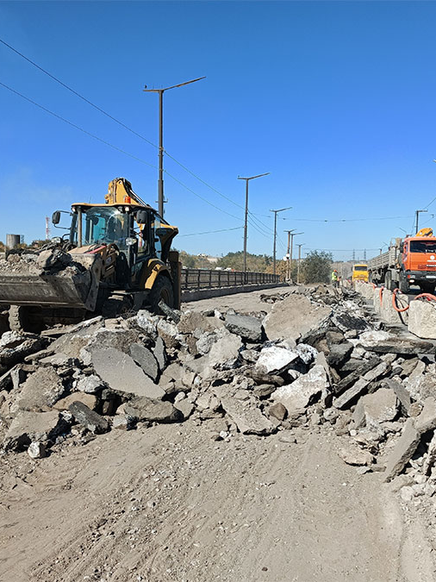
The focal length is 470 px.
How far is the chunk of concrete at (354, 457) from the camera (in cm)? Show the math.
Endpoints: (338, 453), (374, 460)
Physical span ≈ 31.5 cm
Span in the image = √((374 - 338)² + (460 - 453)²) = 37 px
Depth = focal length · physical span / span in the image = 470 · 31.5 / 37 = 400.1 cm
